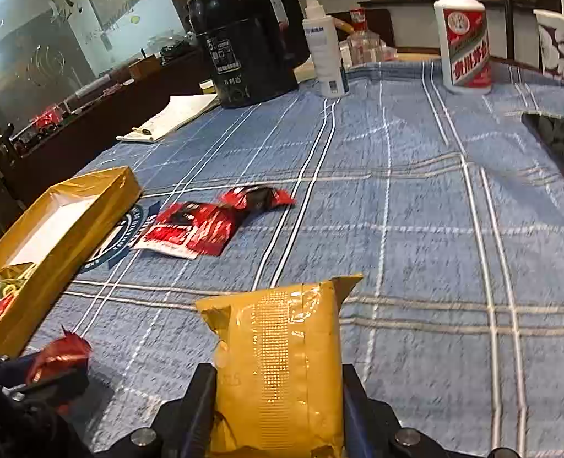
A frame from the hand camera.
distance from camera to the spot at (345, 253): 229 millimeters
closer to viewer the spot at (379, 425) vs the spot at (423, 147): The spot at (379, 425)
camera range to the spot at (304, 366): 95 millimeters
the spot at (222, 434) depth: 91 millimeters
